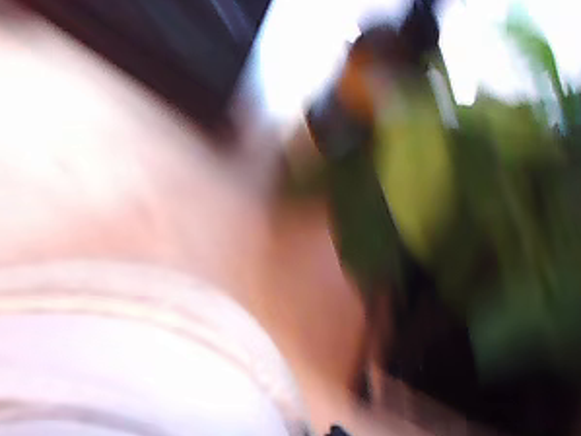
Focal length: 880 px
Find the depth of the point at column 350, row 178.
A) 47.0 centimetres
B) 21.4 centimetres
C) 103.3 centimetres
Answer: A
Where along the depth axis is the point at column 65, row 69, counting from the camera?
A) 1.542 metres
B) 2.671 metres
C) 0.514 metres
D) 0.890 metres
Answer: C
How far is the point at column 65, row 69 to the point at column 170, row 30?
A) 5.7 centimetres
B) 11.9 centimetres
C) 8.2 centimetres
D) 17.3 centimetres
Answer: D
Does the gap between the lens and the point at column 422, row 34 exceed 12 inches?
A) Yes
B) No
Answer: A
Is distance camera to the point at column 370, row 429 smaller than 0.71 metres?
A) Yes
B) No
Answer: A
